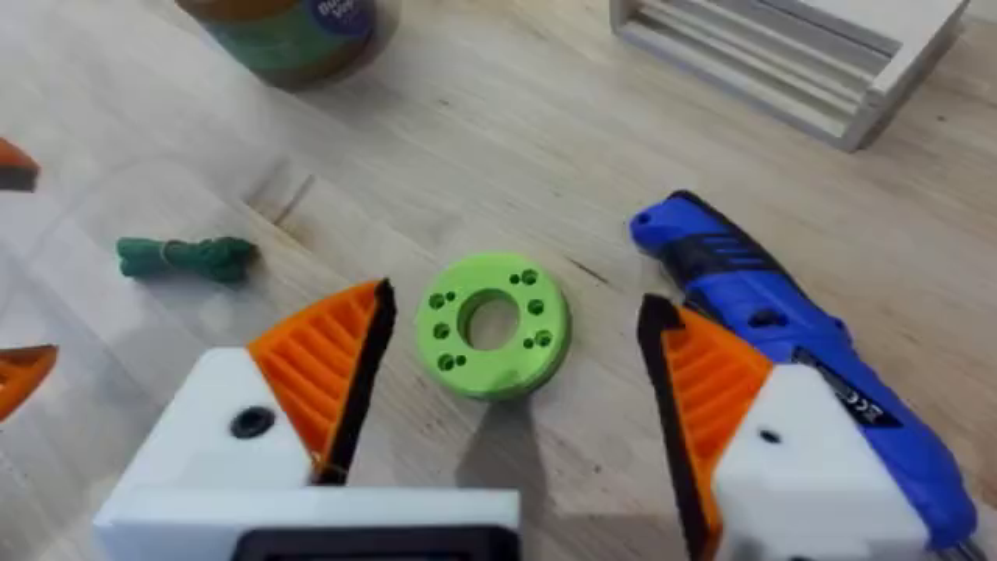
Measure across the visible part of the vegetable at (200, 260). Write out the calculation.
Real size ≈ 9.1 cm
Edges: (122, 260), (253, 260)
Size in pixels = 253 − 122 = 131 px
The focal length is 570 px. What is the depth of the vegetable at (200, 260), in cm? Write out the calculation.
Depth = focal length × real size ÷ size in pixels = 570 × 9.1 ÷ 131 = 39.6 cm
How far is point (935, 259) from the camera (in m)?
0.310
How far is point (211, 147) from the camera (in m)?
0.454
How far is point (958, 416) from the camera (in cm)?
28.0
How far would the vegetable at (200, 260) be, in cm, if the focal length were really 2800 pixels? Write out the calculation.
Depth = focal length × real size ÷ size in pixels = 2800 × 9.1 ÷ 131 = 194.5 cm
